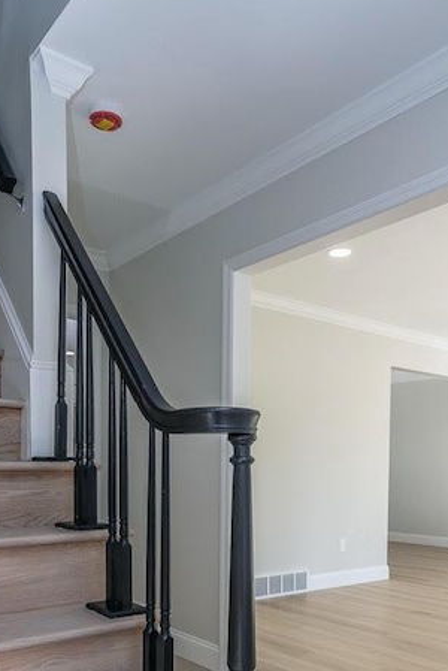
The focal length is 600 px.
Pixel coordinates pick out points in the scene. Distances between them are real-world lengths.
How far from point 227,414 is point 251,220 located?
1.91m

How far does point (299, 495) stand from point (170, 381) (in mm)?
2104

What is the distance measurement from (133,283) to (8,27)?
1595mm

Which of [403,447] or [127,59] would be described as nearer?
[127,59]

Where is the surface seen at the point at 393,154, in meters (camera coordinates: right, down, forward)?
(0.63, -0.63, 2.52)

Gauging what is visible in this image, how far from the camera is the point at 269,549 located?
15.3 feet

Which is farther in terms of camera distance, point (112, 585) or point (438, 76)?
point (438, 76)

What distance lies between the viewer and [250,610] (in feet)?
4.35

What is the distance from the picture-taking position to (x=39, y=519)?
1.80 metres

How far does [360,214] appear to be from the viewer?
102 inches

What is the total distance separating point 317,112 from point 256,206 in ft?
1.77

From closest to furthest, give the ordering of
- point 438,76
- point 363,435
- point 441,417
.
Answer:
point 438,76, point 363,435, point 441,417

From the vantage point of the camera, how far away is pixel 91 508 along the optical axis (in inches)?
71.2

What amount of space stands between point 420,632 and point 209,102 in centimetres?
325

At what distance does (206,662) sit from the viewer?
287cm

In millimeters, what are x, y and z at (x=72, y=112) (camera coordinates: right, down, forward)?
(-627, -856, 2714)

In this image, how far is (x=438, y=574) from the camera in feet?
19.4

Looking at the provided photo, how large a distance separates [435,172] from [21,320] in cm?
156

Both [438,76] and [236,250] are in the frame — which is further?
[236,250]

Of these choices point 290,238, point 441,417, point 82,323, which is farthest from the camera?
point 441,417

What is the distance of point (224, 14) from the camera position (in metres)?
2.21

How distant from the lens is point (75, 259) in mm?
1994

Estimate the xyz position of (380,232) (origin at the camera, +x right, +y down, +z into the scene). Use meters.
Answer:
(0.92, -0.55, 3.87)
